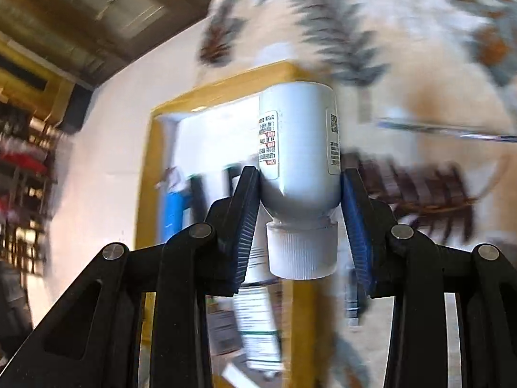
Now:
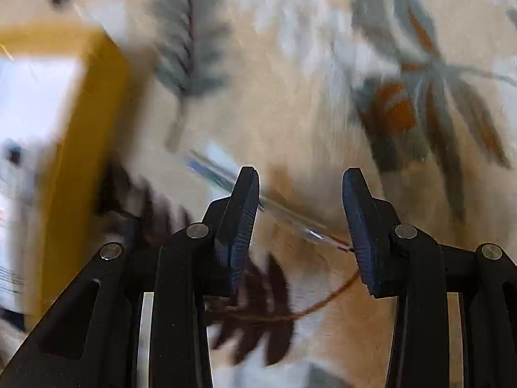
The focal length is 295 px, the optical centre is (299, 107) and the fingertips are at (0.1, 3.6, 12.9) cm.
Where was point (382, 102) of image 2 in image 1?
[485, 44]
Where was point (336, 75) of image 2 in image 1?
[451, 37]
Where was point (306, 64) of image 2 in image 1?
[431, 37]
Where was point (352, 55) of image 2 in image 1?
[456, 21]
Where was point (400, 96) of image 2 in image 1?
[495, 36]
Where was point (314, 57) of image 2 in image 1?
[433, 32]
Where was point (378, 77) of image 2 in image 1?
[477, 29]
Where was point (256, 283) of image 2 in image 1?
[443, 184]
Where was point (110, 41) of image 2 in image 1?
[297, 68]
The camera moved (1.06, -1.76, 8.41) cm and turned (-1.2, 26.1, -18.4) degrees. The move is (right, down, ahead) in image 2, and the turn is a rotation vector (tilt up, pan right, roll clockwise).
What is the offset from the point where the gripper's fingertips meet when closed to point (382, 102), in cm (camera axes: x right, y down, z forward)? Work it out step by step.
In image 1: (485, 44)
Lens distortion: too large to triangulate
Depth ≈ 14.8 cm
Right of the camera = (x − centre x) × depth ÷ focal length = (382 − 299) × 14.8 ÷ 295 = 4.2 cm
Down from the camera = (y − centre y) × depth ÷ focal length = (102 − 107) × 14.8 ÷ 295 = -0.3 cm
Offset = (right, down, depth) − fingertips = (4.2, -0.3, 14.8) − (0.1, 3.6, 12.9) = (4.1, -3.9, 1.9) cm
Between the fingers? no
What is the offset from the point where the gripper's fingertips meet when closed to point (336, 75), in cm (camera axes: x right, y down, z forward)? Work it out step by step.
In image 1: (451, 37)
Lens distortion: too large to triangulate
Depth ≈ 15.4 cm
Right of the camera = (x − centre x) × depth ÷ focal length = (336 − 299) × 15.4 ÷ 295 = 1.9 cm
Down from the camera = (y − centre y) × depth ÷ focal length = (75 − 107) × 15.4 ÷ 295 = -1.7 cm
Offset = (right, down, depth) − fingertips = (1.9, -1.7, 15.4) − (0.1, 3.6, 12.9) = (1.8, -5.3, 2.5) cm
Between the fingers? no
